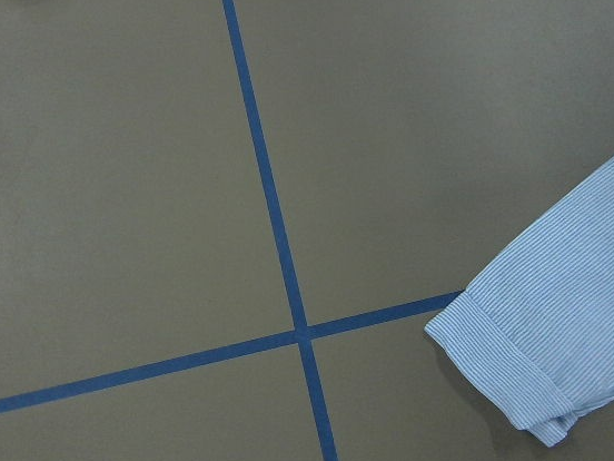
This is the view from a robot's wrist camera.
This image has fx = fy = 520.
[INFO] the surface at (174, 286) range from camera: 409mm
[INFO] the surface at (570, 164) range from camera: 432mm
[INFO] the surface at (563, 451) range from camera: 368mm
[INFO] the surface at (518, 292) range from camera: 398mm
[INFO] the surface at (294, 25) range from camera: 481mm
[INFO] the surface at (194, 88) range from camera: 463mm
